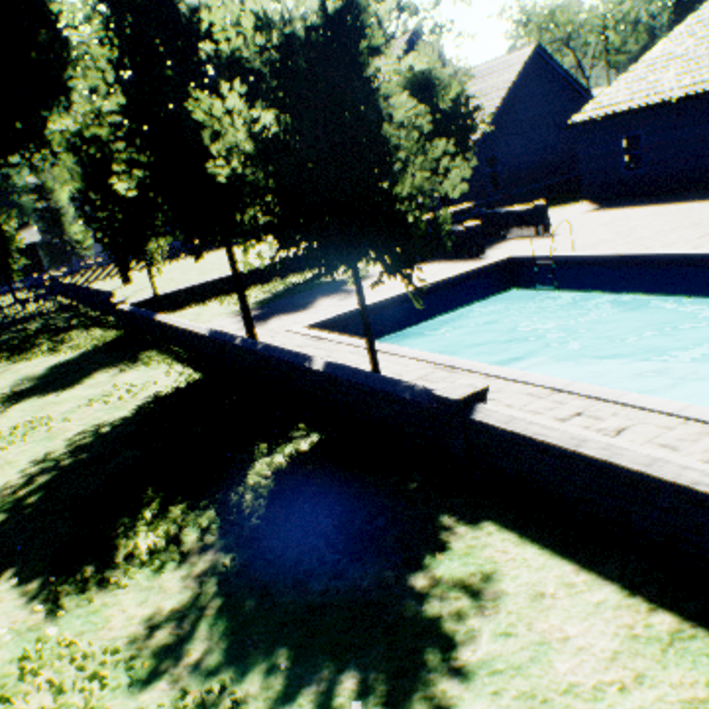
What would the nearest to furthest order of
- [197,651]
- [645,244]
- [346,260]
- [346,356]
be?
[197,651]
[346,260]
[346,356]
[645,244]

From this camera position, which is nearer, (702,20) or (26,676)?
(26,676)

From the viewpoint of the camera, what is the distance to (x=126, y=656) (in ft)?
17.1

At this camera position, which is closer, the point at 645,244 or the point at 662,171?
the point at 645,244

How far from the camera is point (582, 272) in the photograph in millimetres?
17816

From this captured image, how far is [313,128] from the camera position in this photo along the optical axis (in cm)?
859

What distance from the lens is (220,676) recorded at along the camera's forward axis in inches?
188

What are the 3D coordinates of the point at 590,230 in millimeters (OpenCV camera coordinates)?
(7738, -4021, 21453)

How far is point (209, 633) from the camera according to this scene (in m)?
5.30

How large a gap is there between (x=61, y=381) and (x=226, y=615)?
43.2 ft

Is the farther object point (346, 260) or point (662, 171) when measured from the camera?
point (662, 171)

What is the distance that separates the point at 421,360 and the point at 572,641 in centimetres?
736

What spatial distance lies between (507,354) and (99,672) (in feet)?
51.5

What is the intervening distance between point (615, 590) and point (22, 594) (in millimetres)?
5928

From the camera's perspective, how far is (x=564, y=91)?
37.0m

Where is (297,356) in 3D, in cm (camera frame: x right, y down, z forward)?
(-97, 6, 1048)

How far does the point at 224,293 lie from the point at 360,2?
18836 mm

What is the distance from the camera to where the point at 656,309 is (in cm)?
1623

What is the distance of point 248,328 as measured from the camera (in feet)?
49.7

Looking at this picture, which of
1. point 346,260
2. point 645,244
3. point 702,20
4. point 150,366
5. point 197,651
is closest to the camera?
point 197,651

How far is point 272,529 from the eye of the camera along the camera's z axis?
6.69 meters

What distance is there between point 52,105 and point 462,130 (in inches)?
1182

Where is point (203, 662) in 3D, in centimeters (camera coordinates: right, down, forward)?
(-124, 253, 495)
